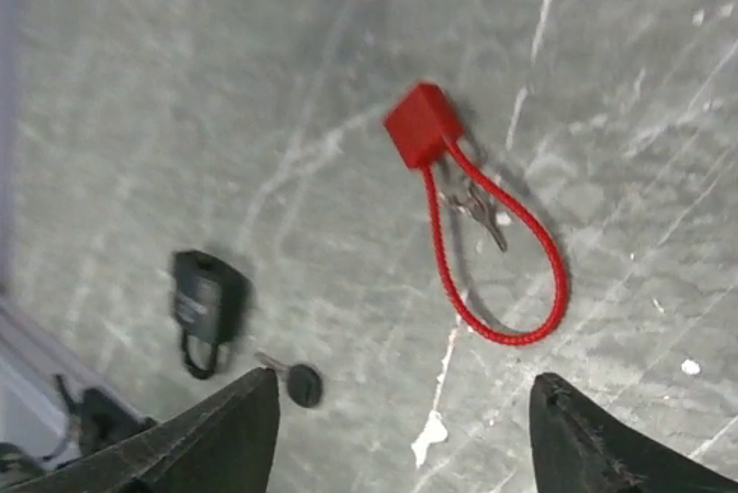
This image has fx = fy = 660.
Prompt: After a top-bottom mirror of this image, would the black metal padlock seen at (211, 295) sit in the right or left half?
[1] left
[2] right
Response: 1

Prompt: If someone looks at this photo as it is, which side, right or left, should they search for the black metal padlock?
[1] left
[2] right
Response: 1

